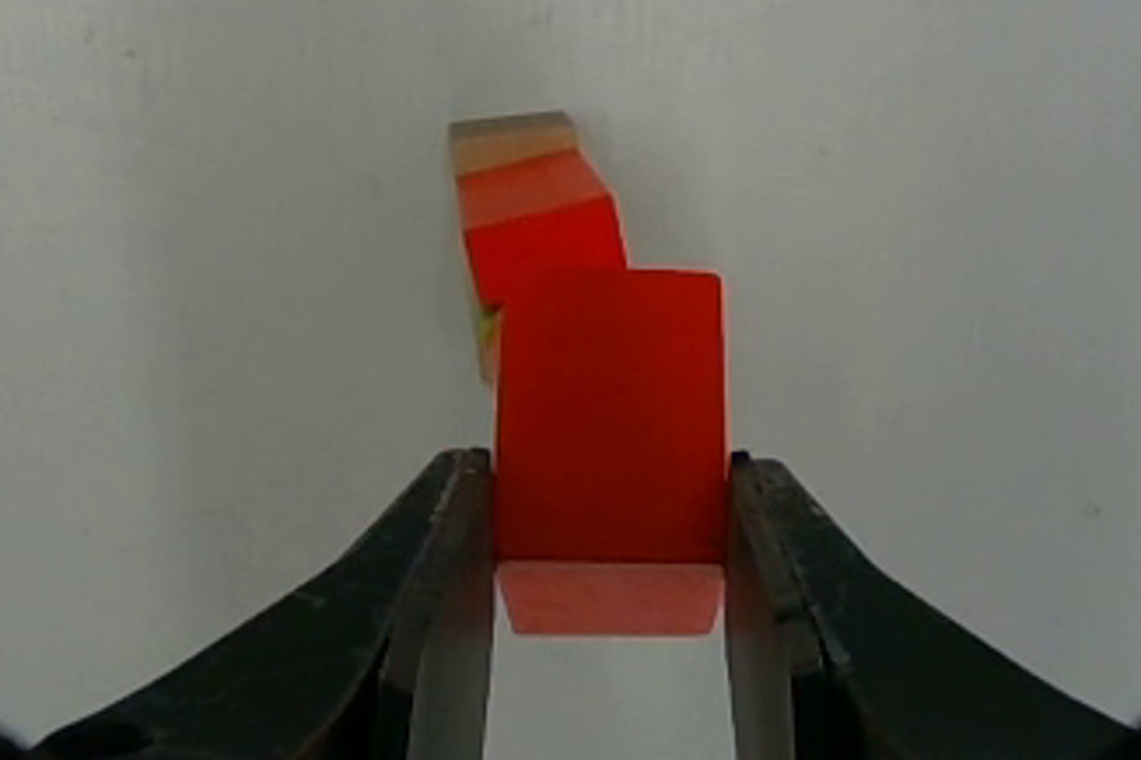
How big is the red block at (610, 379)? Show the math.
Physical size ≈ 3.2 cm
Endpoints: (610, 271), (610, 558)
Apparent size = 558 − 271 = 287 px
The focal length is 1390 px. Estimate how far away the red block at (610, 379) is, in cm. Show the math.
Depth = focal length × physical size / apparent size = 1390 × 3.2 / 287 = 15.5 cm
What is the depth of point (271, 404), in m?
0.29
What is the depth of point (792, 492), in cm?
12.8
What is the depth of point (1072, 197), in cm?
30.4
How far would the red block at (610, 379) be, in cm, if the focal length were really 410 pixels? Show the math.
Depth = focal length × physical size / apparent size = 410 × 3.2 / 287 = 4.6 cm
